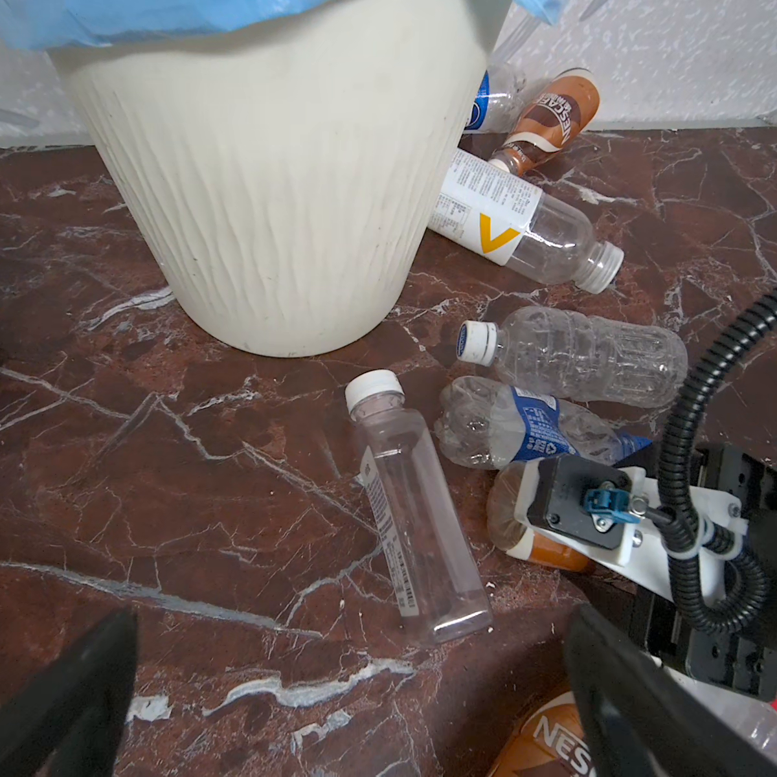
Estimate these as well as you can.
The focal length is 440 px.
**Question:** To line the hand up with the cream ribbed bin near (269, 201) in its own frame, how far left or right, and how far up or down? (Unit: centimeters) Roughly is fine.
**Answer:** left 4; up 7

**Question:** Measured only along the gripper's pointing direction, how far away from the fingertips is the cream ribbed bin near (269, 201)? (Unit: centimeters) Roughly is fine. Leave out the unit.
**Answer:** 17

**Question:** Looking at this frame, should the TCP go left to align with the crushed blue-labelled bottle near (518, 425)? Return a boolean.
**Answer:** false

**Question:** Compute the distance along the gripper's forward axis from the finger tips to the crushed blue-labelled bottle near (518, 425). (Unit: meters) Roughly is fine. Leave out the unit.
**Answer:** 0.19

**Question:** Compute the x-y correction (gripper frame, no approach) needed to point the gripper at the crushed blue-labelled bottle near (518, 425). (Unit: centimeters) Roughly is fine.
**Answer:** right 12; down 7

